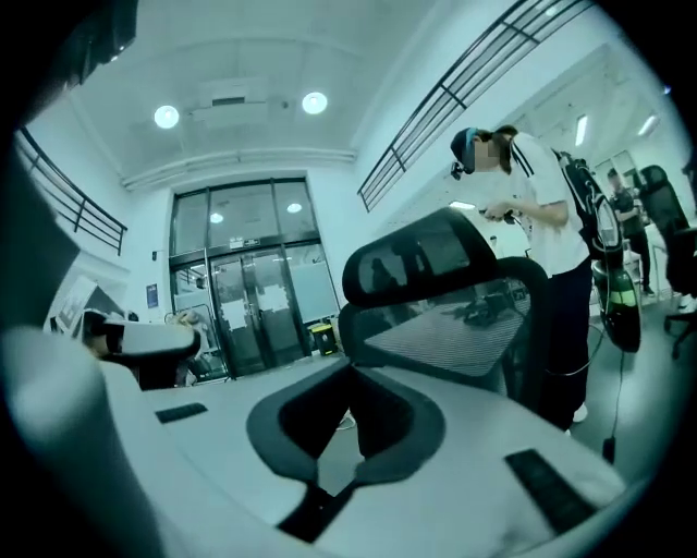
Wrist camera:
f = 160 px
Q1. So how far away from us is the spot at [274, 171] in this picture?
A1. 3.58 m

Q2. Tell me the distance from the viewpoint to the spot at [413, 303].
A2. 0.40 m

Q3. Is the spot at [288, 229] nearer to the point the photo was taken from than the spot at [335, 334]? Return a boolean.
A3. false

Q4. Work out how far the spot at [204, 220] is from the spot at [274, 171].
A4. 2.12 m

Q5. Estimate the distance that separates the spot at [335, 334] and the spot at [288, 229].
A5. 2.63 m

